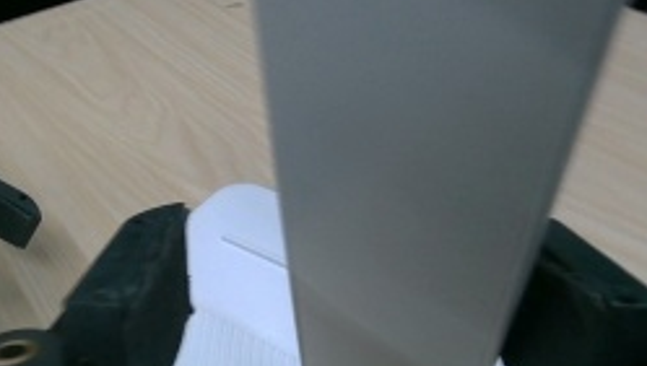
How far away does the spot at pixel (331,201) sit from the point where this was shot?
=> approximately 72 mm
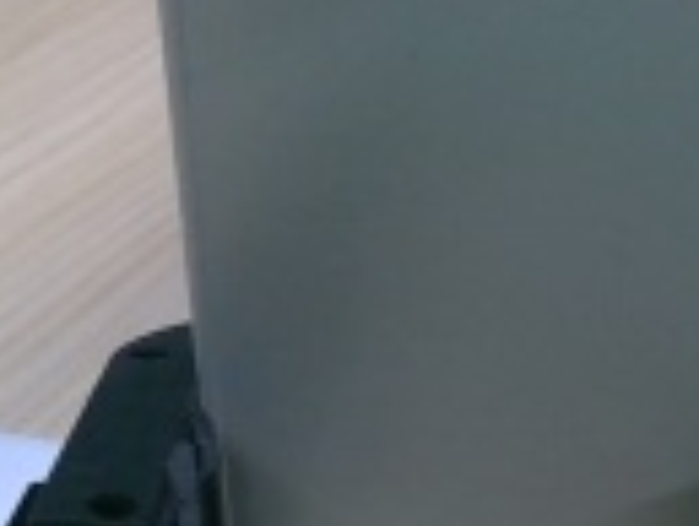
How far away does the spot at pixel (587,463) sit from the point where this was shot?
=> approximately 81 mm
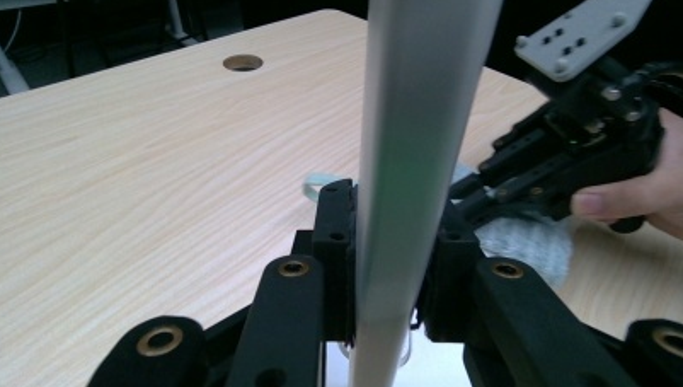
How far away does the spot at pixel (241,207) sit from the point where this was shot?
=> approximately 288 mm
